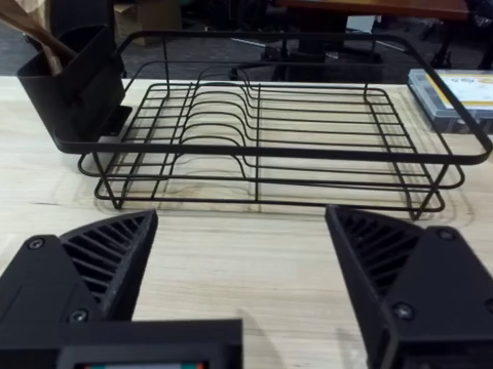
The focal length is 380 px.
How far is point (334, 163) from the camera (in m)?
0.468
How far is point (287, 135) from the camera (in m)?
0.518
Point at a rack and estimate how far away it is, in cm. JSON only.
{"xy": [258, 167], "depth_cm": 46.2}
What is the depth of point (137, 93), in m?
0.619
